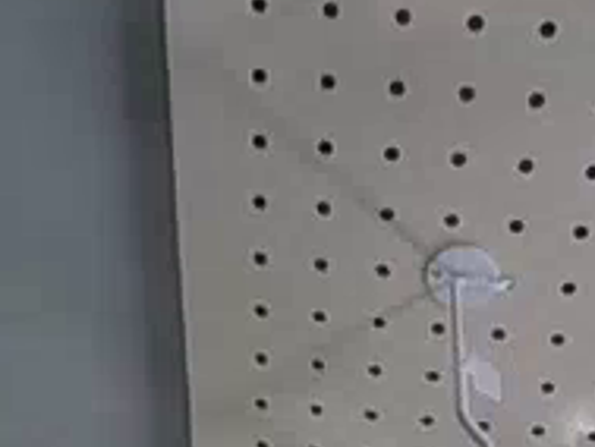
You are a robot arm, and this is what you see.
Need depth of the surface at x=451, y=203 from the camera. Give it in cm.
approximately 29.6 centimetres

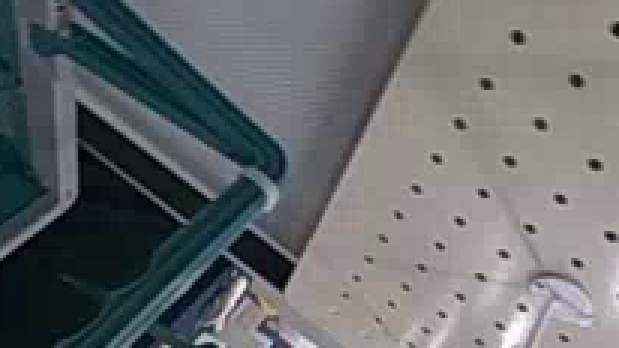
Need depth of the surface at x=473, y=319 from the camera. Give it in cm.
approximately 38.8 centimetres

